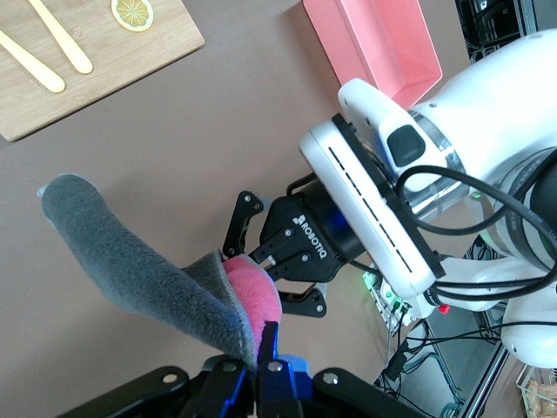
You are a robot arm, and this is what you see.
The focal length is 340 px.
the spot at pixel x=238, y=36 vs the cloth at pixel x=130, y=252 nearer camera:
cloth at pixel x=130, y=252
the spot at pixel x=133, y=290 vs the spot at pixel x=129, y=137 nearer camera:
spot at pixel x=133, y=290
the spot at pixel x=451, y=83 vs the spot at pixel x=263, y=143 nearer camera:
spot at pixel x=451, y=83
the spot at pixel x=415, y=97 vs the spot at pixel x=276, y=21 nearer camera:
spot at pixel x=276, y=21
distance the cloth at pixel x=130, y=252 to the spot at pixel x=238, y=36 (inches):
23.9
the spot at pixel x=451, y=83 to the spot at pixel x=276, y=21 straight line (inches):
21.2
